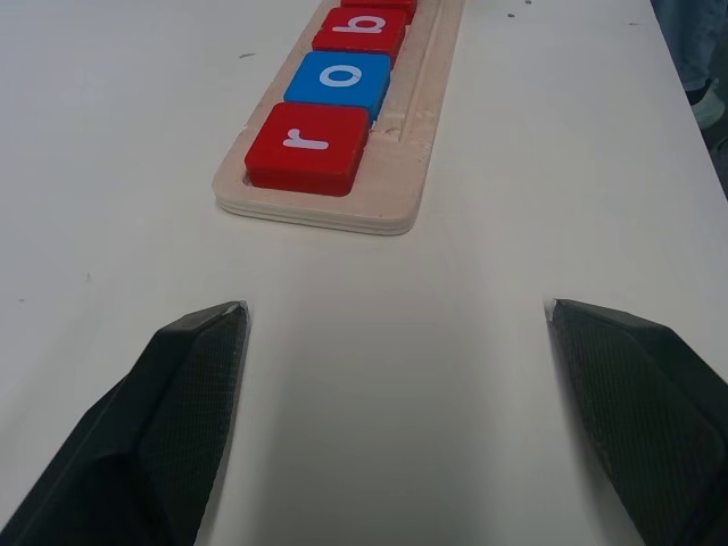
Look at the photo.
**How far into the scene is pixel x=250, y=282, counting from the camera?
Options: 6.7 cm | 11.2 cm**
11.2 cm

**Estimate the camera's range to pixel x=394, y=224.
Options: 6.7 cm | 11.4 cm**
11.4 cm

**distance from camera to pixel x=513, y=511?
Options: 4.0 cm | 8.2 cm**
8.2 cm

**depth of pixel x=617, y=527
Options: 7.9 cm | 14.1 cm**
7.9 cm

